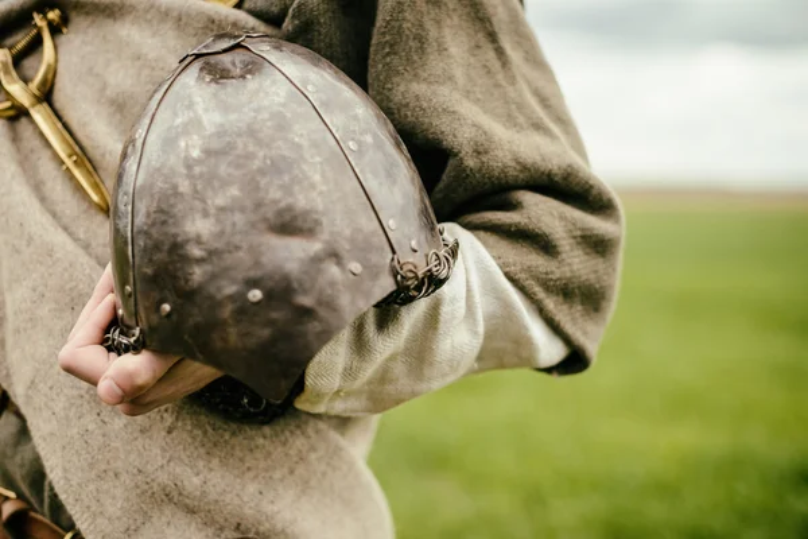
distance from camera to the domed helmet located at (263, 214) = 0.85m
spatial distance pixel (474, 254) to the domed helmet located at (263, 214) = 0.23m
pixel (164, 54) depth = 1.06m
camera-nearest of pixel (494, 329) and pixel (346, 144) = pixel (346, 144)
